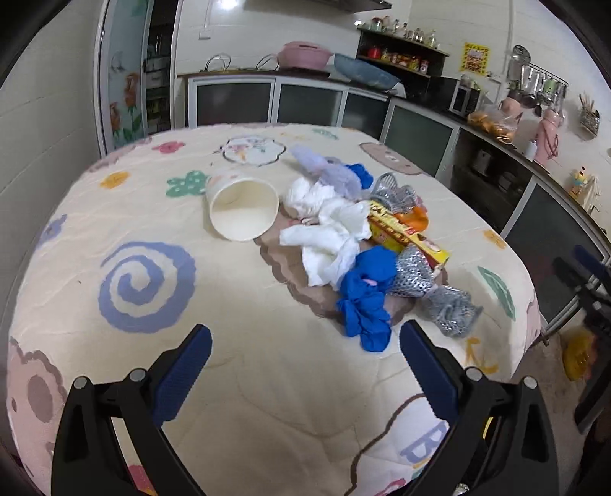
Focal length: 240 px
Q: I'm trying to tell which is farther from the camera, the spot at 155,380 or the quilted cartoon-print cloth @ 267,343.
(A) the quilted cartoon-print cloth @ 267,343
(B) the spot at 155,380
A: (A) the quilted cartoon-print cloth @ 267,343
